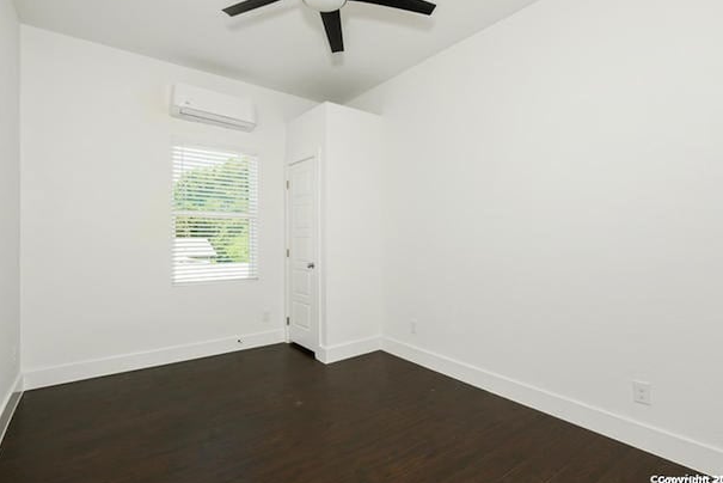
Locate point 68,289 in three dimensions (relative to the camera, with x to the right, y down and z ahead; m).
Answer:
(-2.51, 0.41, 3.12)

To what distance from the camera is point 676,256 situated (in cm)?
207

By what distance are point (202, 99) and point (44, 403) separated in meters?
2.83

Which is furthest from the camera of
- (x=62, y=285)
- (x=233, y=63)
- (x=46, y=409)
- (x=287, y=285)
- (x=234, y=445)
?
(x=287, y=285)

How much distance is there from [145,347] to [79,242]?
1117mm

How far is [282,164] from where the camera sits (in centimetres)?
435

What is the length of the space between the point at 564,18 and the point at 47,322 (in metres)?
4.62

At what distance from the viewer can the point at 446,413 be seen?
261 cm

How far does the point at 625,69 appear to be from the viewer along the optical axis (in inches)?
89.6

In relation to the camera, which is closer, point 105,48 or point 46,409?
point 46,409

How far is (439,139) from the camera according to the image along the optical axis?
3471 mm

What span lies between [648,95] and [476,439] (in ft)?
7.60

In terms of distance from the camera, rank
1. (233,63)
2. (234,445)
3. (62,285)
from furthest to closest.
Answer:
(233,63) → (62,285) → (234,445)

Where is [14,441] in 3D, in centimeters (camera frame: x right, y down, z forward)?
(-210, 121, 220)

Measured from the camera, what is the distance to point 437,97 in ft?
11.4

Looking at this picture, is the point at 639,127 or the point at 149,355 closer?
the point at 639,127

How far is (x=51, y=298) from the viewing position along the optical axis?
306 cm

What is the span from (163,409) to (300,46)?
10.5ft

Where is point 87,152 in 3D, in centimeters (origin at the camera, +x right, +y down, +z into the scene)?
(-240, -78, 321)

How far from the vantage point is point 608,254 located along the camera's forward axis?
2.33 meters

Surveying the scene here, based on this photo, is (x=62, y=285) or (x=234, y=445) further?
(x=62, y=285)

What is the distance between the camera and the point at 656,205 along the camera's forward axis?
7.03 feet

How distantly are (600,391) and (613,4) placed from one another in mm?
2458
